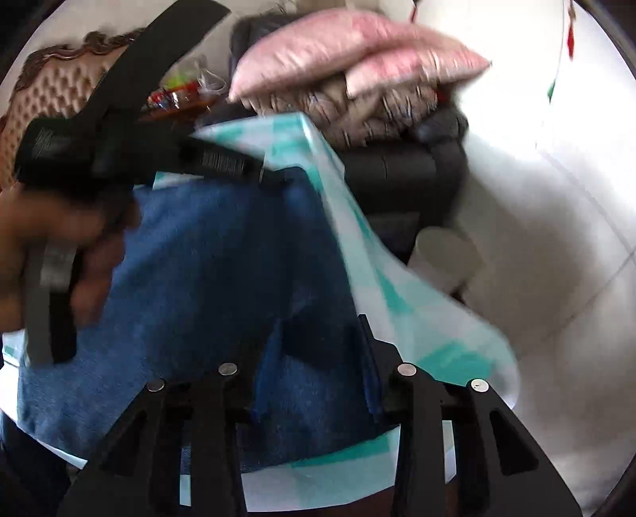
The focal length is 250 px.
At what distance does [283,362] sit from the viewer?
10.4cm

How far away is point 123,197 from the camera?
0.291 feet

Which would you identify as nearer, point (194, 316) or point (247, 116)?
point (194, 316)

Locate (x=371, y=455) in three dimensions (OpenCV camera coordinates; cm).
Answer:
(2.8, 10.5, 10.2)

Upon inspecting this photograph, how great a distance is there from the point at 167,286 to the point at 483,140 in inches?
36.29

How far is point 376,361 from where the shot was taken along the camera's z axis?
0.263 feet

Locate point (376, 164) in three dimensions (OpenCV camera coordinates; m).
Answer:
(0.162, -0.285, 0.650)

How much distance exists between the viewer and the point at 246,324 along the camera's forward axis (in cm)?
11.8

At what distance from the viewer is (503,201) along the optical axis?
610 mm

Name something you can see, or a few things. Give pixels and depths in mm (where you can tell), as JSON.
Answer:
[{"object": "cluttered side table", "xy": [179, 96], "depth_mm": 836}, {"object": "tufted headboard", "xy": [52, 92]}]

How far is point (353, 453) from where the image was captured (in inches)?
4.07

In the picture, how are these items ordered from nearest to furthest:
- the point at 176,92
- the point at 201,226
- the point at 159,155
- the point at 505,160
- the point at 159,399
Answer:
the point at 159,399
the point at 159,155
the point at 201,226
the point at 505,160
the point at 176,92

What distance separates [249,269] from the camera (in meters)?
0.139

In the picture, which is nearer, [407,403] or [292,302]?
[407,403]

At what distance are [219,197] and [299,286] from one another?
10.7 cm

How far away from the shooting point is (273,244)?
0.149m

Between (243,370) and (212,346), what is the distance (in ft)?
0.154

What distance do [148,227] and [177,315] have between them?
95 mm
